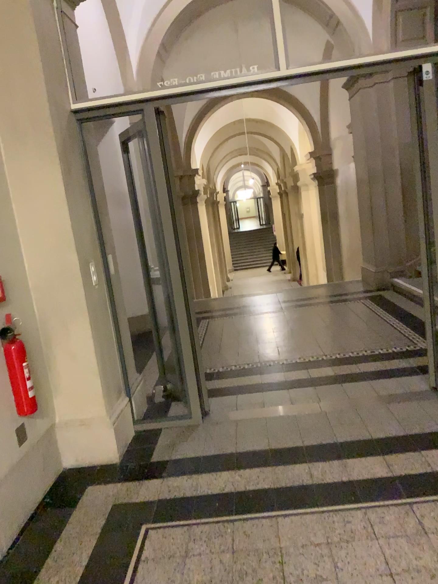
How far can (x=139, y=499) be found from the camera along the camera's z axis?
8.35 feet

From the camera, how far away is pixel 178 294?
3486 millimetres

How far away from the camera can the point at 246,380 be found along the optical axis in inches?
161

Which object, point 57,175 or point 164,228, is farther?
point 164,228

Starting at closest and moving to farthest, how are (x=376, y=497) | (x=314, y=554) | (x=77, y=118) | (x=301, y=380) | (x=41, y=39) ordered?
(x=314, y=554), (x=376, y=497), (x=41, y=39), (x=77, y=118), (x=301, y=380)

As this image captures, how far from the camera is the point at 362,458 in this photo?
2641 millimetres

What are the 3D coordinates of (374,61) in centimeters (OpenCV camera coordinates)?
(96, -137, 297)

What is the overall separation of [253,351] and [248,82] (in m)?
2.72

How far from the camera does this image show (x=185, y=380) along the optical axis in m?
3.44

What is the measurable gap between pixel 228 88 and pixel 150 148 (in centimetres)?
62

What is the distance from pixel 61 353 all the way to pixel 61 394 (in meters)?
0.26

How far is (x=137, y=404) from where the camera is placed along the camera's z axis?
347 cm

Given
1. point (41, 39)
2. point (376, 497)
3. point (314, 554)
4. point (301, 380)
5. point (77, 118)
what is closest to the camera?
point (314, 554)

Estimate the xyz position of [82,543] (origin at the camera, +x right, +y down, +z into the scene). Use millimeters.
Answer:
(-630, 1194, 2250)

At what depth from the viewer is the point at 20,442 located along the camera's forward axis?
251 cm

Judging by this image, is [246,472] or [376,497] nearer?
[376,497]

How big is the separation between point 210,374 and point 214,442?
133 cm

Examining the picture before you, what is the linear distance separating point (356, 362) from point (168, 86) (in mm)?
2710

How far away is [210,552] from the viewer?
208cm

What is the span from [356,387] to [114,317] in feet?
6.13

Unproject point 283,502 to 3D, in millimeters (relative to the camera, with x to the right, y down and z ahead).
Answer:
(315, 1050, 2355)

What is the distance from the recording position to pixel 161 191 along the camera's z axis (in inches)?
124

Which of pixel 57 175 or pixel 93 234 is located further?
pixel 93 234
